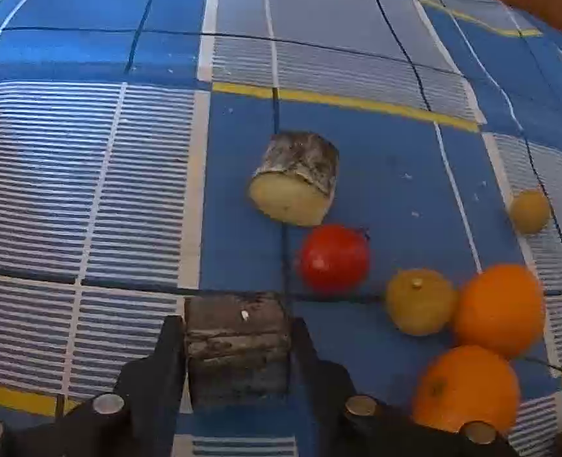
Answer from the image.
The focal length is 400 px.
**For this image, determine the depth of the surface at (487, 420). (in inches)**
Approximately 4.1 in.

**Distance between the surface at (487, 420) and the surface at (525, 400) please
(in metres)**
About 0.061 m.

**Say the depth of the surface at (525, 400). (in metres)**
Around 0.143 m.

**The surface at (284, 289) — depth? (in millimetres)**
Maybe 148 mm.

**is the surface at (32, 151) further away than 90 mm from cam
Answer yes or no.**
yes

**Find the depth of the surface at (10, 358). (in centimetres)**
Around 10.9 cm.

